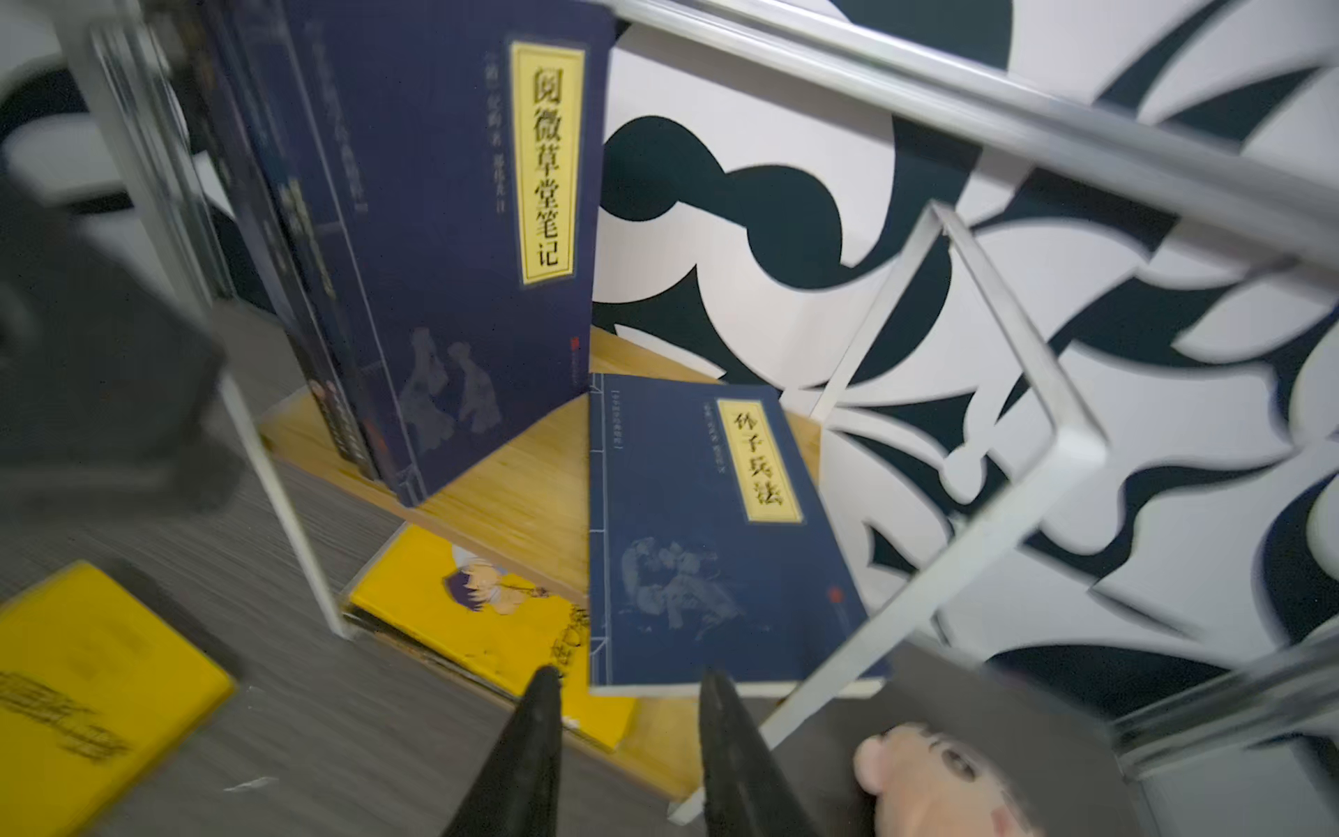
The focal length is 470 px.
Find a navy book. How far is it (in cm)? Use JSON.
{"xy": [722, 585], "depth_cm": 22.1}
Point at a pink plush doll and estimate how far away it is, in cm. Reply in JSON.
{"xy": [941, 792], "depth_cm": 31.4}
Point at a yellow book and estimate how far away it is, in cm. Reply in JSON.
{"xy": [109, 687], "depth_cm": 30.1}
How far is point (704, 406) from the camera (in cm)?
30.8
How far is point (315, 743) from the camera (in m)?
0.32
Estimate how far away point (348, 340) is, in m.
0.18
